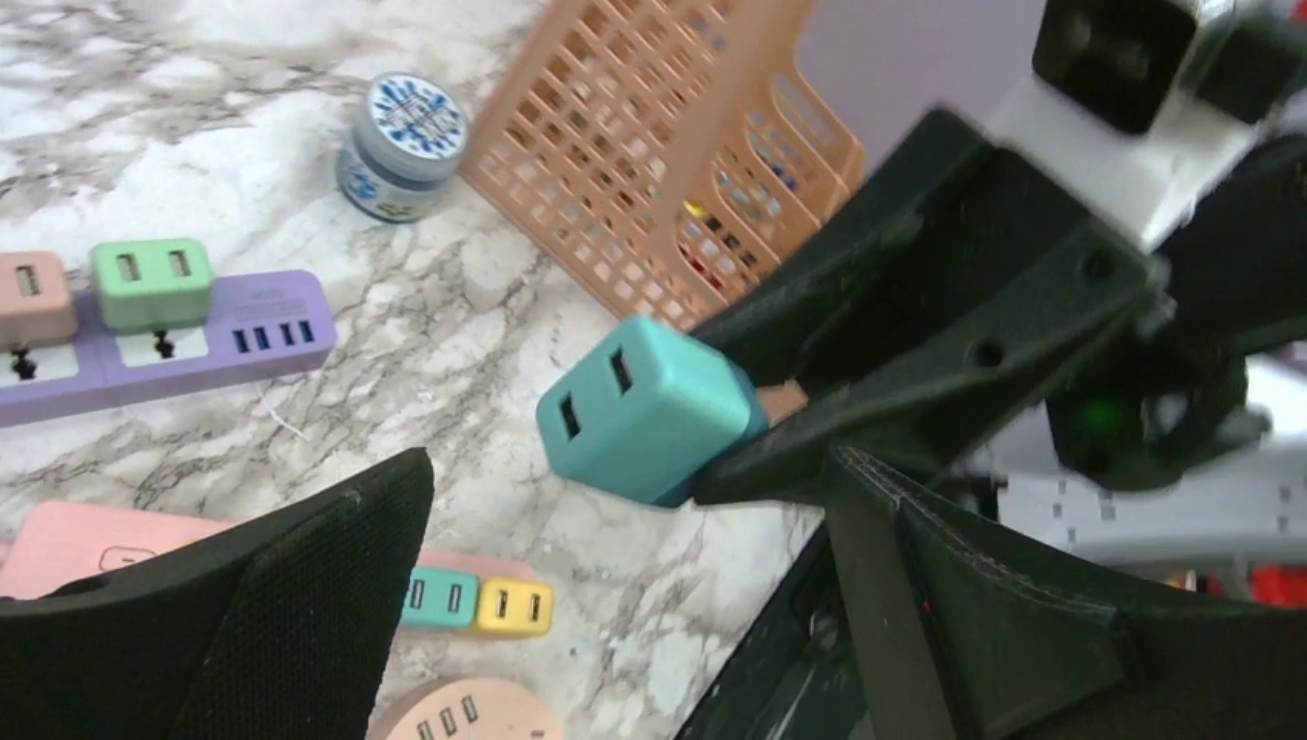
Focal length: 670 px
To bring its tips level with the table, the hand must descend 10.8 inches.
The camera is 15.6 inches above the table.
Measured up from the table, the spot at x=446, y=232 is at 0.0 inches.
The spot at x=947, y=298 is 12.1 inches above the table.
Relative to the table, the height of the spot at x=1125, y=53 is 14.5 inches.
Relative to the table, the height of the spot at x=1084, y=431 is 11.5 inches.
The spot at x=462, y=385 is 0.0 inches above the table.
